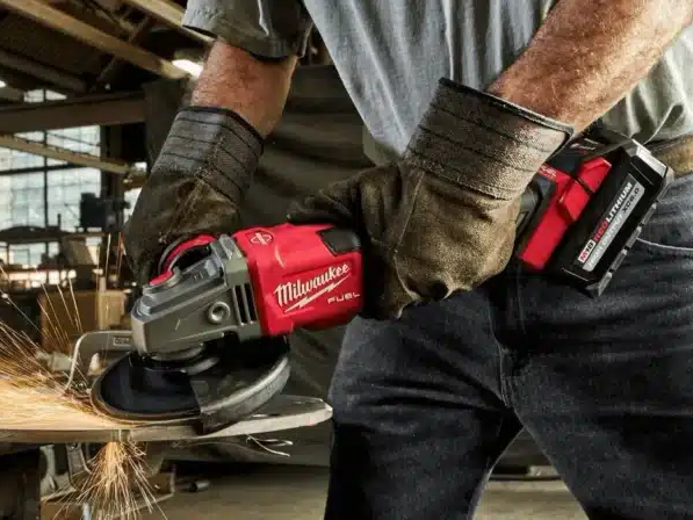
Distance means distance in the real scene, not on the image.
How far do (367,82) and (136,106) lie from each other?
277 inches

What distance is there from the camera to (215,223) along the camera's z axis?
1.16m

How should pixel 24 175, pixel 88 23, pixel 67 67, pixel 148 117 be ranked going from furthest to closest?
pixel 24 175 > pixel 67 67 > pixel 88 23 > pixel 148 117

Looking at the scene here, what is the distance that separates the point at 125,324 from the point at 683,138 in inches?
151

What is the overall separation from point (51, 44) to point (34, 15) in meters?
2.55

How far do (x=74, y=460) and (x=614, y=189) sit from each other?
7.29 feet

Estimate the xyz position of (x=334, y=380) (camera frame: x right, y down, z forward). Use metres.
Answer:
(-0.02, 0.16, 1.29)

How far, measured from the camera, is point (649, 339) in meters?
1.04

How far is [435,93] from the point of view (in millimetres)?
932

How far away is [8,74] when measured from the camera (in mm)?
7918

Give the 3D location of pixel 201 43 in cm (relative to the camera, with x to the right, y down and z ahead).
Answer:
(-104, -156, 669)

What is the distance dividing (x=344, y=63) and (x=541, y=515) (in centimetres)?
289

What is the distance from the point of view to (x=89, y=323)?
5114mm

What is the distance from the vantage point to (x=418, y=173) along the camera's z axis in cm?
92

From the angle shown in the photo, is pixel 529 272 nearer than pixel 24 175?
Yes

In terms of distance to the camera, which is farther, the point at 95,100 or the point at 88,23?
the point at 95,100

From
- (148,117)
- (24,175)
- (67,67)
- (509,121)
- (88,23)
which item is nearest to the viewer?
(509,121)

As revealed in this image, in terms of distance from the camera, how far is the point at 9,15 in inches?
267

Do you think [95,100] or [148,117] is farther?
[95,100]

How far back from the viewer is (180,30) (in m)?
6.59

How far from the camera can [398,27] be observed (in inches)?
45.0

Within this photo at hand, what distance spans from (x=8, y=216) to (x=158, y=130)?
38.4ft

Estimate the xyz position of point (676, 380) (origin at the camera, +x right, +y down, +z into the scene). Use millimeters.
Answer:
(346, 127, 1025)
